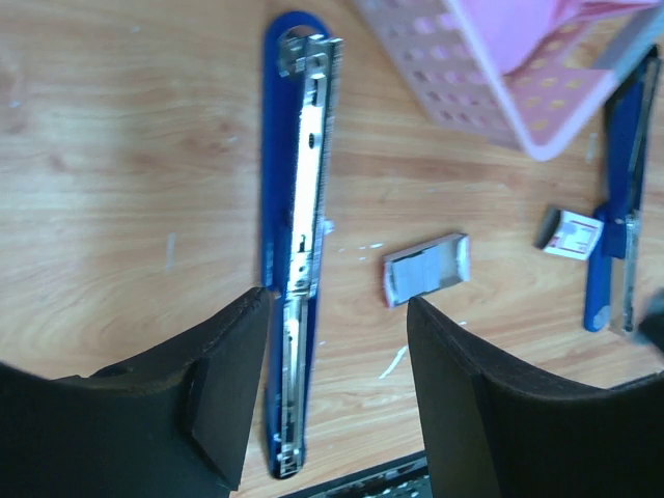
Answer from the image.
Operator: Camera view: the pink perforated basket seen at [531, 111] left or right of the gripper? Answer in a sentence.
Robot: Aligning the TCP with the pink perforated basket seen at [531, 111] requires a shift to the right.
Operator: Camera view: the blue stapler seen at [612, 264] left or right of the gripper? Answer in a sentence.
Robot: Aligning the TCP with the blue stapler seen at [612, 264] requires a shift to the right.
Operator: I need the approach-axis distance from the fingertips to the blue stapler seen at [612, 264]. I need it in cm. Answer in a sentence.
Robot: Projected onto the approach axis, the distance from the fingertips to the blue stapler seen at [612, 264] comes to 17.1 centimetres.
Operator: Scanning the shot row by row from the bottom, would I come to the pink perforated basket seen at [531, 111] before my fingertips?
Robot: No.
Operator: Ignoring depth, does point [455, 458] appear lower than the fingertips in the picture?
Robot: Yes.
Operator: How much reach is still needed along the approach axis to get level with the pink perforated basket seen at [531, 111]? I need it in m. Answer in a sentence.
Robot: The gripper's remaining advance to be level with the pink perforated basket seen at [531, 111] is 0.121 metres.
